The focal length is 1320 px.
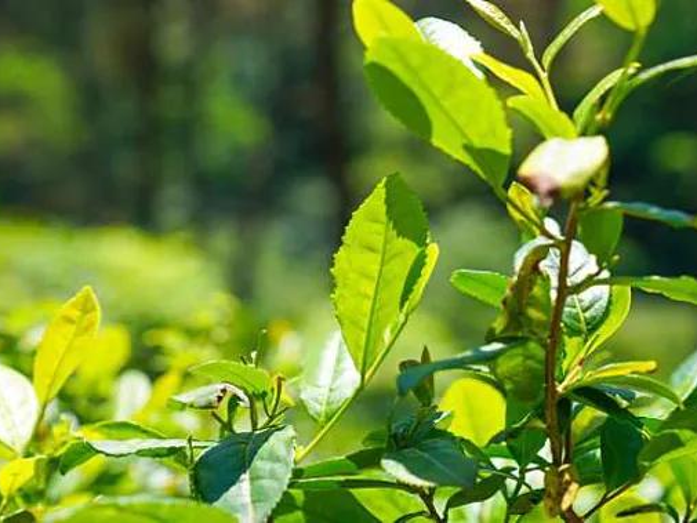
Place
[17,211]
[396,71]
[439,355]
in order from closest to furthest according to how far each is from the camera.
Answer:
1. [396,71]
2. [439,355]
3. [17,211]

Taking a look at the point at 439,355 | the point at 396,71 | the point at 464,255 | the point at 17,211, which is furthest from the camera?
the point at 17,211

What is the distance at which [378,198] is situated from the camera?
60 centimetres

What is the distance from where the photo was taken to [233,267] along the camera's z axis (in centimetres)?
1620

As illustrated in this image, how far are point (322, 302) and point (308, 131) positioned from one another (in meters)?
8.08

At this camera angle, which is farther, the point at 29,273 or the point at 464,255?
the point at 464,255

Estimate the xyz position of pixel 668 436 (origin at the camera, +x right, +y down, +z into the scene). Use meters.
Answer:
(0.14, 0.07, 0.55)

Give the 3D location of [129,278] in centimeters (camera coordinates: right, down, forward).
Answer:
(-104, 8, 627)

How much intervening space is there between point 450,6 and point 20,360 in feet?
59.5

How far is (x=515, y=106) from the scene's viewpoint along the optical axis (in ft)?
1.70

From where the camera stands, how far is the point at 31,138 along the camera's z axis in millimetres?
20529

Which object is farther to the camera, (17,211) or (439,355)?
(17,211)

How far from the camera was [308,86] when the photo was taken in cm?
2044

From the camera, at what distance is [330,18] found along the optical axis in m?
9.85

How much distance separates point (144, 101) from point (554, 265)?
14964mm

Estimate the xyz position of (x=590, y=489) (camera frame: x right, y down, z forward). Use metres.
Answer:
(0.18, 0.17, 0.97)

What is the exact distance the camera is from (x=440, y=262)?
45.1 feet

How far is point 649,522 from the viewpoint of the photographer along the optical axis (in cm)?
79

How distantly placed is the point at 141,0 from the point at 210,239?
469 cm

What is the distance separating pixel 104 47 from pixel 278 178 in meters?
3.76

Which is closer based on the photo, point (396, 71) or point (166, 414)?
point (396, 71)

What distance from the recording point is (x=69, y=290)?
19.9 feet

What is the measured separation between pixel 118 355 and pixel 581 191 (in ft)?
2.15
